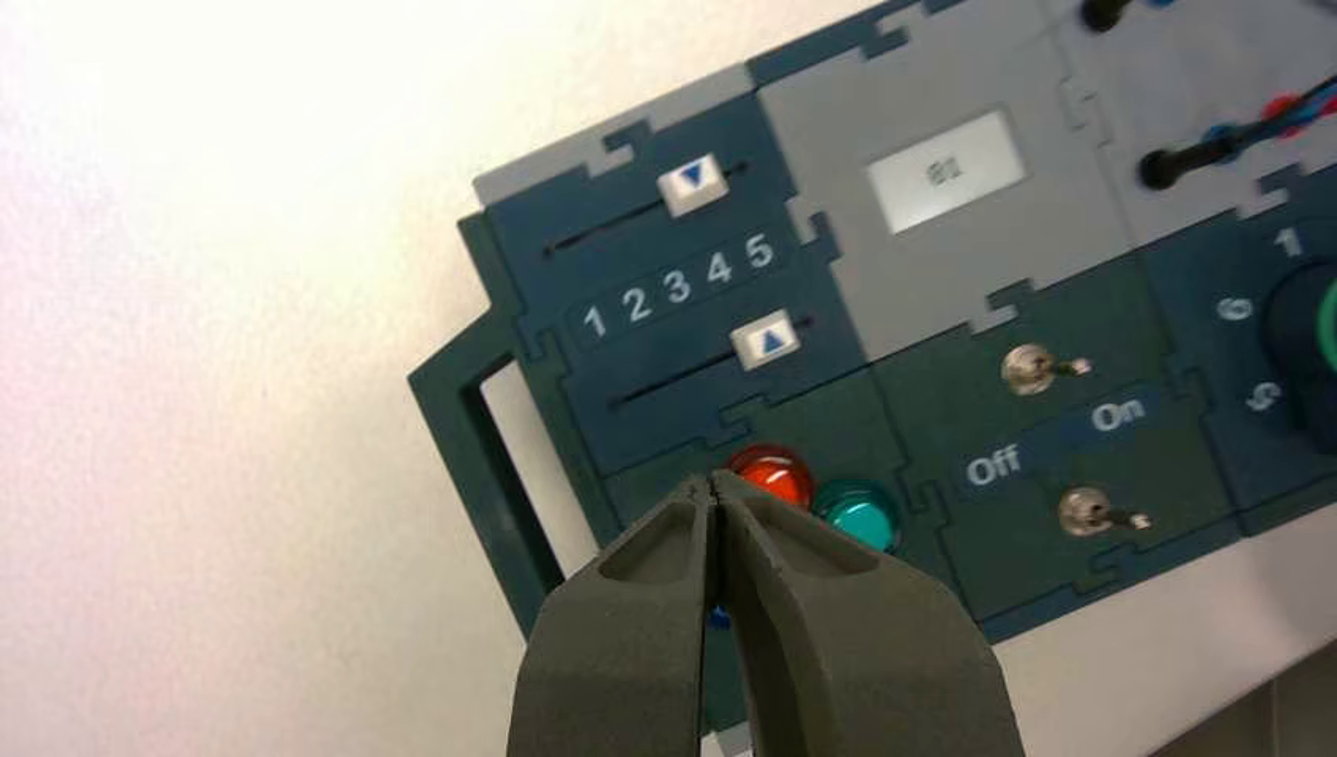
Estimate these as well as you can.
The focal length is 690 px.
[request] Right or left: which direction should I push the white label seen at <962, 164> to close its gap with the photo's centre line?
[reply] left
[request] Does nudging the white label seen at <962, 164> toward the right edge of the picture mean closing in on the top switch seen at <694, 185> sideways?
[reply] no
